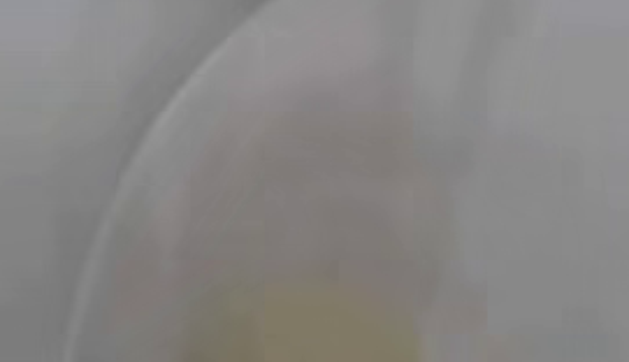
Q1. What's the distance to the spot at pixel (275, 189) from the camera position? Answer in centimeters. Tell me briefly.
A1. Along the camera's viewing axis, the spot at pixel (275, 189) is 23.2 cm out.

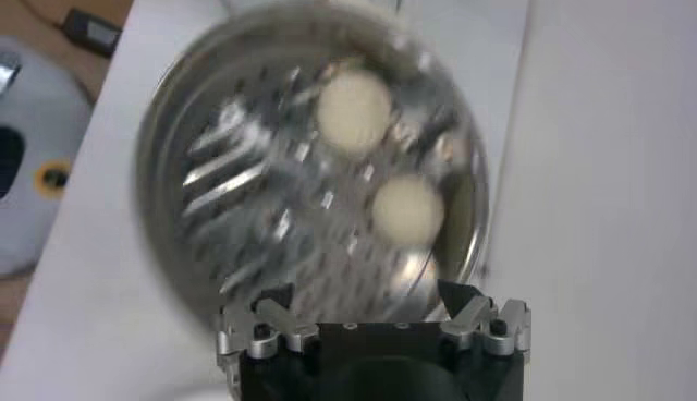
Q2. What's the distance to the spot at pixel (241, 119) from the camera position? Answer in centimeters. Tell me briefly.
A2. Along the camera's viewing axis, the spot at pixel (241, 119) is 33.3 cm out.

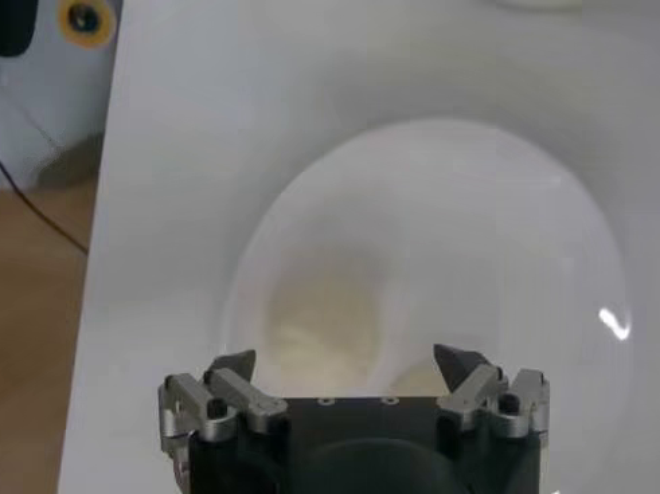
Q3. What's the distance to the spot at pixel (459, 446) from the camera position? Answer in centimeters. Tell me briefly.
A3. Along the camera's viewing axis, the spot at pixel (459, 446) is 14.2 cm out.

